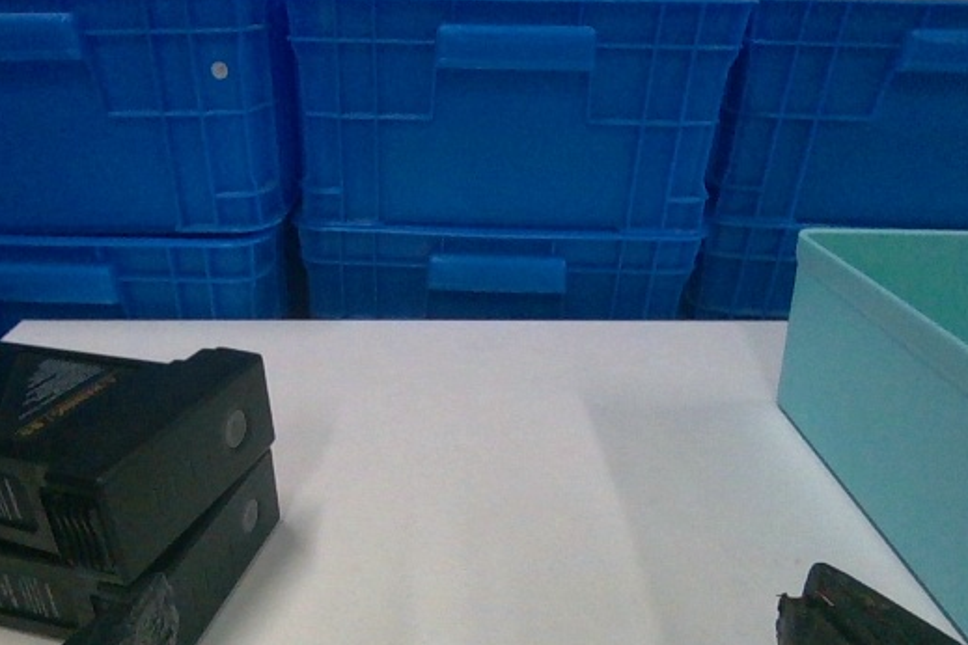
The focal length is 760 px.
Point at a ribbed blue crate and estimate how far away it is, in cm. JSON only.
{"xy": [366, 273], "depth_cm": 59.0}
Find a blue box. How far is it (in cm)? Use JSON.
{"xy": [864, 101], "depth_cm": 54.0}
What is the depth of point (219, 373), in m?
0.290
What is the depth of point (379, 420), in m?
0.433
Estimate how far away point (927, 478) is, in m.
0.305
